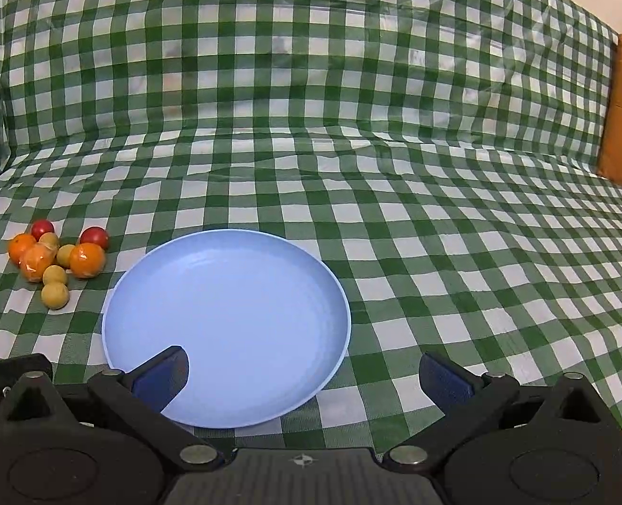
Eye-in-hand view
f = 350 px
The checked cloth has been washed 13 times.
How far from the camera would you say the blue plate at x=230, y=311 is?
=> about 29.9cm
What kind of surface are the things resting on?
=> A green and white checked cloth.
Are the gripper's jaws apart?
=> Yes, they are apart.
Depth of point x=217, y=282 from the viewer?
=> about 32.0cm
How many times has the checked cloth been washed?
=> 13 times.
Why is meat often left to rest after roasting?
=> Resting lets the juices settle back through the meat, so less runs out when it is cut.
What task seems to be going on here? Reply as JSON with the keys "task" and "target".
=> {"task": "moving the small round fruit-like items, probably onto the plate", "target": "blue plate"}
